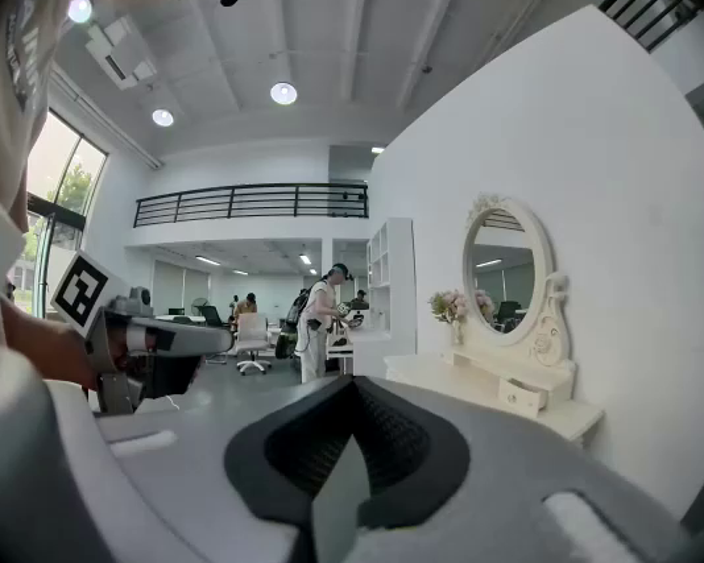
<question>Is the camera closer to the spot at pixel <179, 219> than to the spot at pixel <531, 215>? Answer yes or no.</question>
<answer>no</answer>
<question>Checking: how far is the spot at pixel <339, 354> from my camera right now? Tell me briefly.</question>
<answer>Somewhere near 6 feet.</answer>
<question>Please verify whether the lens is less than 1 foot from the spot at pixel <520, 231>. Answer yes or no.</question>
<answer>no</answer>
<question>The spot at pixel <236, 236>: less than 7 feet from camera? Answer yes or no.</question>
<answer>no</answer>
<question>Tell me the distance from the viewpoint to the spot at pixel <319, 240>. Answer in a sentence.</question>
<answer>Its depth is about 12 feet.</answer>
